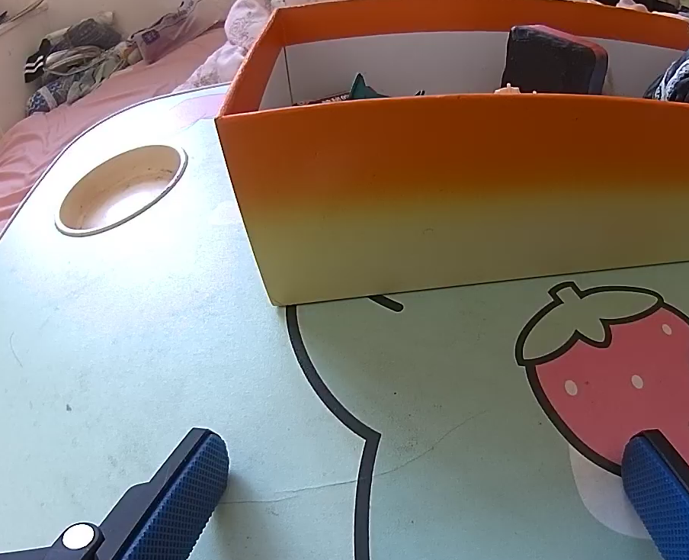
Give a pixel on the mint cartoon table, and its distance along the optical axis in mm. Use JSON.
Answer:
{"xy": [68, 369], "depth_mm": 149}

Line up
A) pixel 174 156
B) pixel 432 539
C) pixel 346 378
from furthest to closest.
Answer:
pixel 174 156, pixel 346 378, pixel 432 539

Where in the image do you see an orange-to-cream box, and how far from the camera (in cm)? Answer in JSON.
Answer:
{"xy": [532, 194], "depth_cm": 12.5}

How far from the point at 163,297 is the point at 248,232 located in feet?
0.185

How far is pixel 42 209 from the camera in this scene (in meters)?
0.233

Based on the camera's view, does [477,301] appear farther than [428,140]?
Yes

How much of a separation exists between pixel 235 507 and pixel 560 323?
0.366 ft

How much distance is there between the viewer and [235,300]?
16.2 cm

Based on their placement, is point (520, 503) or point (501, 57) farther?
point (501, 57)

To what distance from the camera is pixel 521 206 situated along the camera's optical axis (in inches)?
5.04

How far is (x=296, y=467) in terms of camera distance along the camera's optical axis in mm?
116

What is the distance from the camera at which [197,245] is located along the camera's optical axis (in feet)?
0.609

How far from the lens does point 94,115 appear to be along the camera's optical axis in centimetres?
90.9

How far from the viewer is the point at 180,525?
8.5cm

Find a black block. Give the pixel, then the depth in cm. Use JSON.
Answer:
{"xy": [552, 57], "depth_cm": 16.1}

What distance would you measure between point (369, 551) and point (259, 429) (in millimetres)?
46

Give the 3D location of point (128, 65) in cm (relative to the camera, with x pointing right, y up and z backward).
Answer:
(-62.5, 59.3, -111.7)

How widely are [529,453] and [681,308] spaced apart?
0.271 feet

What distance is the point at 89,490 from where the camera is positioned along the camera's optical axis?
116mm

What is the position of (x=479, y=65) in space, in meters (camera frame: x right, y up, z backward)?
(0.064, 0.109, -0.211)
